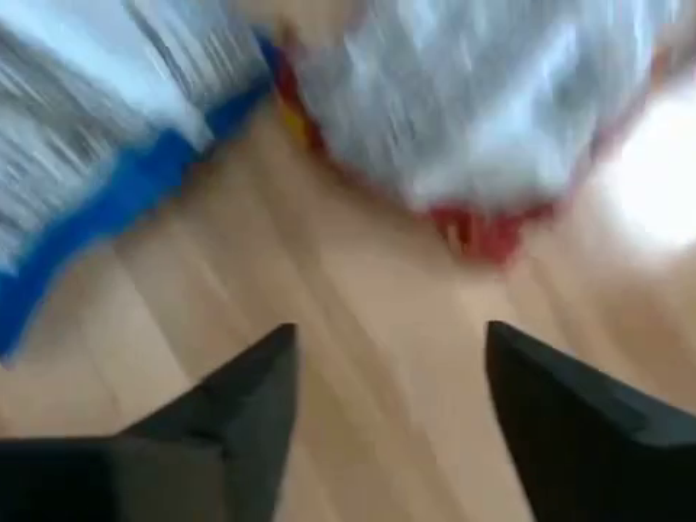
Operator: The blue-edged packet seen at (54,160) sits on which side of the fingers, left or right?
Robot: left
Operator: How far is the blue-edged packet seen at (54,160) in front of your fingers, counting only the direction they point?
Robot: 0.6 inches
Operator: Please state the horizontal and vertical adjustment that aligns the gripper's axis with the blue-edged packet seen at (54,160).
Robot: 3.2 inches to the left / 1.5 inches up
